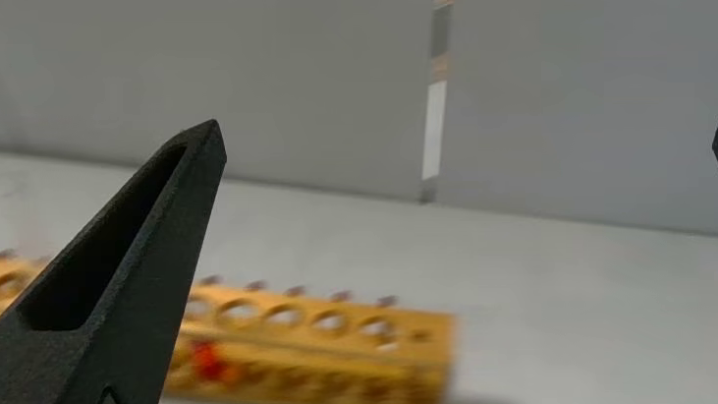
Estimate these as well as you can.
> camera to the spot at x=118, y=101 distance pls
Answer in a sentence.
The spot at x=118, y=101 appears at a camera distance of 0.588 metres.
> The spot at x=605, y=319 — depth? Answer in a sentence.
The distance between the lens and the spot at x=605, y=319 is 0.503 metres.
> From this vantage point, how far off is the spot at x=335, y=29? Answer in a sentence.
Seen from the camera, the spot at x=335, y=29 lies at a depth of 0.488 metres.
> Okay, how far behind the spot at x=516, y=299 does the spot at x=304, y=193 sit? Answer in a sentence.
The additional distance from the camera to the spot at x=304, y=193, beyond the spot at x=516, y=299, is 0.092 metres.
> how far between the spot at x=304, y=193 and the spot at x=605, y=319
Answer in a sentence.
The distance from the spot at x=304, y=193 to the spot at x=605, y=319 is 0.290 metres.
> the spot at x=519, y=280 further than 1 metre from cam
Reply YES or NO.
NO.
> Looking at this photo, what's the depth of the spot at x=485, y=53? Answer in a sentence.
The depth at the spot at x=485, y=53 is 0.474 metres.
